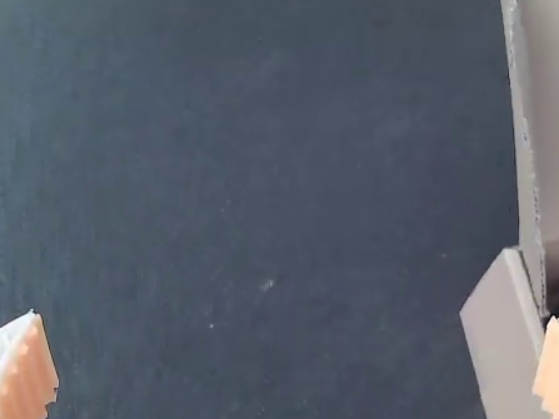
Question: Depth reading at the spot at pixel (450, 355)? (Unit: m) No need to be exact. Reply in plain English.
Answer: It's about 0.32m away.

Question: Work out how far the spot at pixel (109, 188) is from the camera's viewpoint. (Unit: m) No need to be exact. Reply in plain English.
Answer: The depth is 0.37m.

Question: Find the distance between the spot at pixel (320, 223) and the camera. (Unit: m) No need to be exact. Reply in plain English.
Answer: That's 0.36m.

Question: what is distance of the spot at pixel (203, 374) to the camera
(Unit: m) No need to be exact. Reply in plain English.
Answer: The camera is 0.32m from the spot at pixel (203, 374).

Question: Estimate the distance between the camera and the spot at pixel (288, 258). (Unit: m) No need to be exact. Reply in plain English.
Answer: It's roughly 0.35m from the lens.

